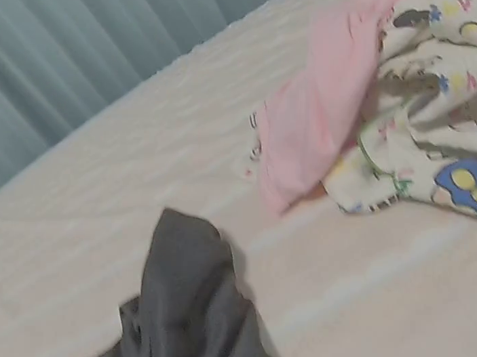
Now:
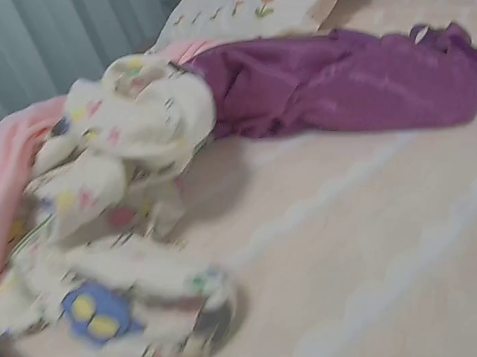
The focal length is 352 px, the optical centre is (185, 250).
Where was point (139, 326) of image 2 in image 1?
out of view
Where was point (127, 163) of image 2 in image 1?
out of view
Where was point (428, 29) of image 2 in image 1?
out of view
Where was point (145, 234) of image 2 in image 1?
out of view
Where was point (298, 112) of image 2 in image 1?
out of view
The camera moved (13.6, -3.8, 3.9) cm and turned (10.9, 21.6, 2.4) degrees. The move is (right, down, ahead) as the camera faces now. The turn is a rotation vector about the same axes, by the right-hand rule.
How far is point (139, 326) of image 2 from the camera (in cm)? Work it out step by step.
In image 1: out of view, so can't triangulate
Depth ≈ 16.3 cm
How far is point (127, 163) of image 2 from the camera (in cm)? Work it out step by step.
In image 1: out of view, so can't triangulate
Depth ≈ 18.0 cm
